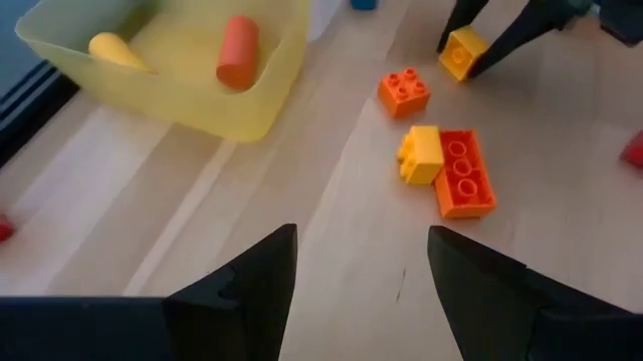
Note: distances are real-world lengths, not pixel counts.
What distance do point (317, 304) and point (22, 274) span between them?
0.20 metres

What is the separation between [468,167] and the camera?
0.758 feet

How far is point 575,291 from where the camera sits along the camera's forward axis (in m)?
0.06

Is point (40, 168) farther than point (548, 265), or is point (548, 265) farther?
point (40, 168)

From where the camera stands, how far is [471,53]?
0.896 ft

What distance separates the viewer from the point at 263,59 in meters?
0.30

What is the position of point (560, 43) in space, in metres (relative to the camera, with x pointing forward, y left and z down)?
(0.322, -0.236, -0.141)

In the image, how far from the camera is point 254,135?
258 mm

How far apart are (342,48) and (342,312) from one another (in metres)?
0.24

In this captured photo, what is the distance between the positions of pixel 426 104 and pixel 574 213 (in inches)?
5.48

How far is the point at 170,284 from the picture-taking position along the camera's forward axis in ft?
0.70

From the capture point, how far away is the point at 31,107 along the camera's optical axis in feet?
0.86

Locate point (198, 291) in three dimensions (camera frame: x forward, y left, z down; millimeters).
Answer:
(63, 24, 21)

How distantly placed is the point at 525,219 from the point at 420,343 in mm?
121

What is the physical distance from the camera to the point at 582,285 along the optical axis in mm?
217

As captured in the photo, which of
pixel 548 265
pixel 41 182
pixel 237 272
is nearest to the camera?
pixel 237 272

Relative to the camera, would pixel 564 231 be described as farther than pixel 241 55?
No
